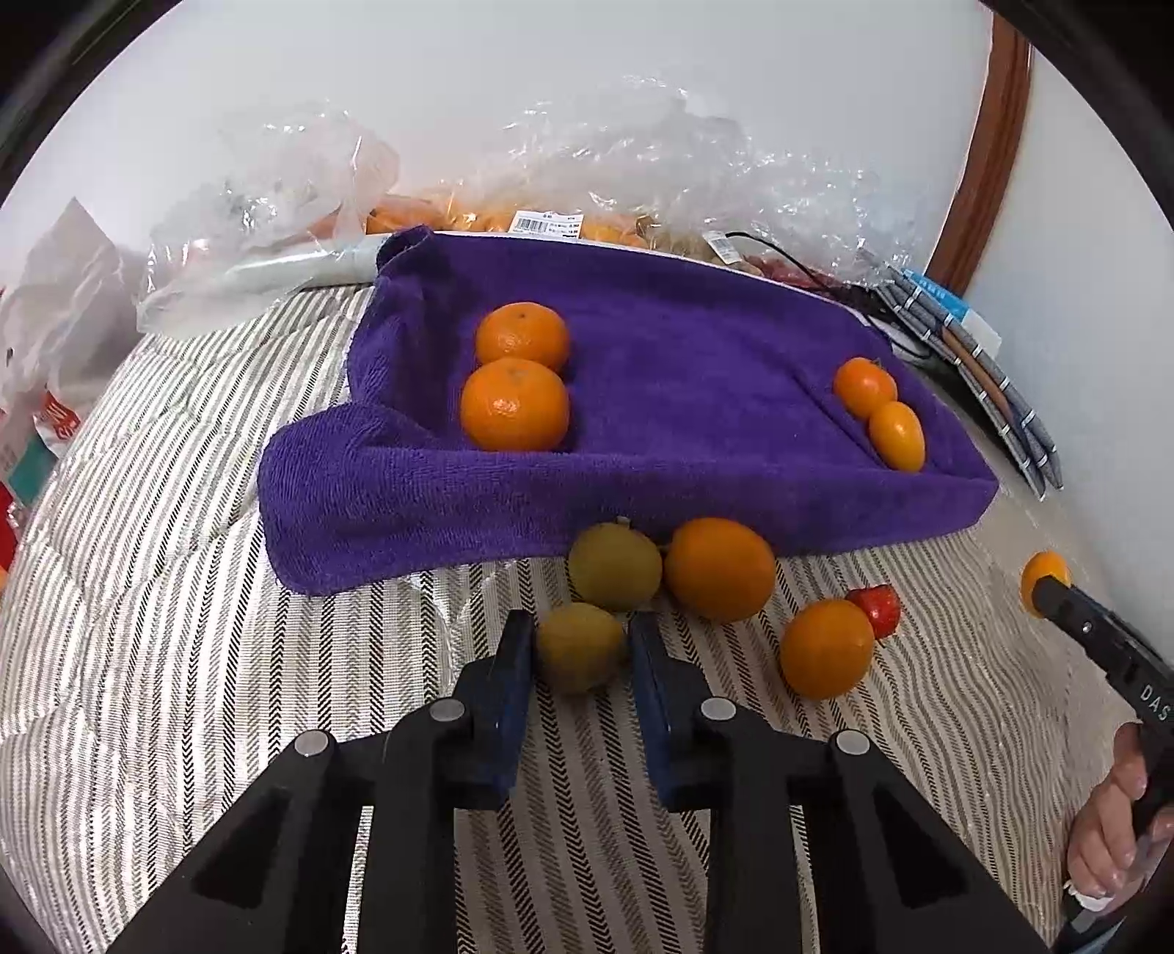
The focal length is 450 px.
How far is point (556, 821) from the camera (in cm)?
9.5
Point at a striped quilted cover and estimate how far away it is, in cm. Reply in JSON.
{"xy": [210, 643], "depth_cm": 10.1}
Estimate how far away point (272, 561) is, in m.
0.116
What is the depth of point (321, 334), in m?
0.215
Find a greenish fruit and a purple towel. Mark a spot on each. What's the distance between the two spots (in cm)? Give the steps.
Greenish fruit: at (613, 564), depth ≈ 12.6 cm
Purple towel: at (698, 372), depth ≈ 23.4 cm
Gap across the image ≈ 10.6 cm
Depth gap = 23.4 − 12.6 = 10.8 cm
Total distance = √(gap across the image² + depth gap²) = √(10.6² + 10.8²) = 15.1 cm
